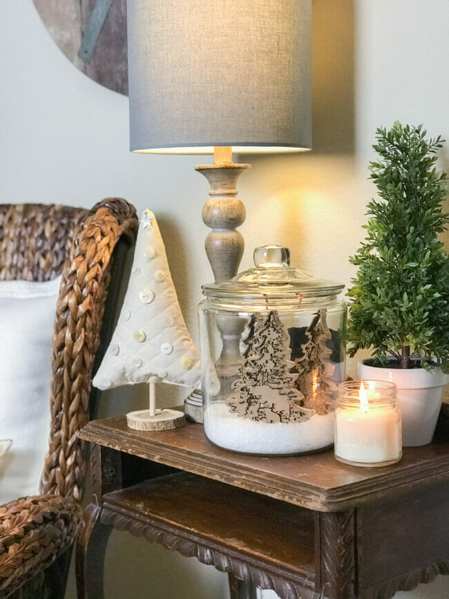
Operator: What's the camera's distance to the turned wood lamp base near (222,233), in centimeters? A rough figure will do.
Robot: around 165 centimeters
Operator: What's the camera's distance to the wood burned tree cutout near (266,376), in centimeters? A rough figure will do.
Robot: around 143 centimeters
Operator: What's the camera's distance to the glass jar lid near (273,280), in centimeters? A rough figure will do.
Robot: around 147 centimeters
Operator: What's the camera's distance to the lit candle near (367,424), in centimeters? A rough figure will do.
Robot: around 136 centimeters
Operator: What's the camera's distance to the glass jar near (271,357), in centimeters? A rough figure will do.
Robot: around 143 centimeters
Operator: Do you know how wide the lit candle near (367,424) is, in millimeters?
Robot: around 72 millimeters
